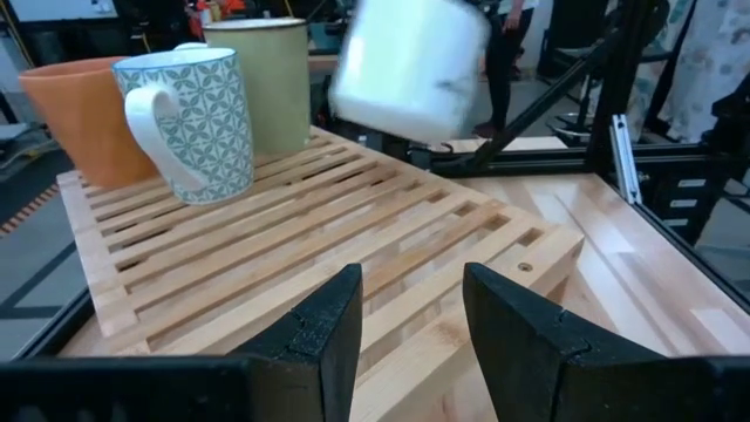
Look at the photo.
| the pale mug located at [181, 86] from fingertips, gripper axes | 13.8 cm left / 5.1 cm up / 15.9 cm forward |
